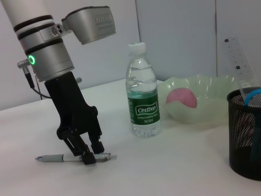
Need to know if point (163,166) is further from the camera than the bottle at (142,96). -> nope
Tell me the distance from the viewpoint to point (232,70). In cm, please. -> about 37.1 cm
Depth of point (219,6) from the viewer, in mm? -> about 588 mm
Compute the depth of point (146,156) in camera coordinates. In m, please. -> about 0.418 m
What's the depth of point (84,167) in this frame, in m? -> about 0.413 m
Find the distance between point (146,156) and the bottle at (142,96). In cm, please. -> about 10.7 cm
